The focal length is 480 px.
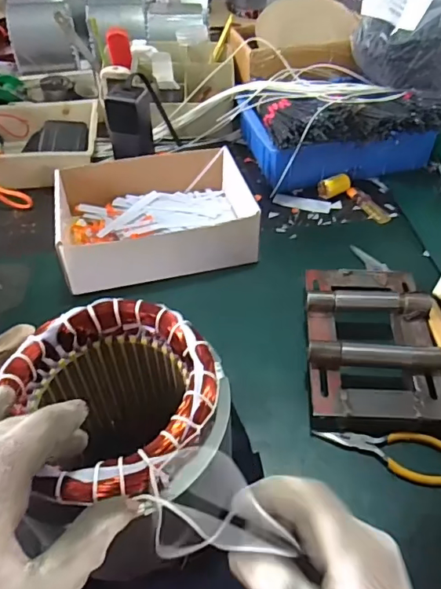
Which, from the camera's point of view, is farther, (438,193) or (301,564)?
(438,193)

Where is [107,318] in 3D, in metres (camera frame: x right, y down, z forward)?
(-0.083, 0.017, 0.364)

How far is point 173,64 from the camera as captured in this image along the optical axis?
0.852 m

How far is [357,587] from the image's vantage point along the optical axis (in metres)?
0.235

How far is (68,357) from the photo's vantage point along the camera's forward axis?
369 millimetres

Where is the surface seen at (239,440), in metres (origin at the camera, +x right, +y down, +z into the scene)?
(0.018, 0.132, 0.449)

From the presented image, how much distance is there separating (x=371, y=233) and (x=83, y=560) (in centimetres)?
56.4

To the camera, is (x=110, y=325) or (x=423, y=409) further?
(x=423, y=409)

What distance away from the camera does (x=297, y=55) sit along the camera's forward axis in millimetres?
833

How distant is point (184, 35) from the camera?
809 mm

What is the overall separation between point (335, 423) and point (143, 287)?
11.37 inches

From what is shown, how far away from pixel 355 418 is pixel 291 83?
55.0cm

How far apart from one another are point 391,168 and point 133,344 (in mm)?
591

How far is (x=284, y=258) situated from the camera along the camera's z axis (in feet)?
2.136

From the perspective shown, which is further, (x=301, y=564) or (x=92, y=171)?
(x=92, y=171)

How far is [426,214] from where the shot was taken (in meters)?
0.708

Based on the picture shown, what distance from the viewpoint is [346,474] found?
45.6 centimetres

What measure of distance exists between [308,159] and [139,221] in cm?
28.5

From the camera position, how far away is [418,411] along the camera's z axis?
46.1cm

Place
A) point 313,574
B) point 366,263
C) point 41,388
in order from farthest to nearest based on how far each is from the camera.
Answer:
point 366,263
point 41,388
point 313,574

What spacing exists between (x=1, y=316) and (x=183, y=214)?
0.866ft

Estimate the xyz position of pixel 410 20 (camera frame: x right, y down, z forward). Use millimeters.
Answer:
(290, -420, 695)

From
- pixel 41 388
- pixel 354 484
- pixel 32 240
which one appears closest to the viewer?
pixel 41 388
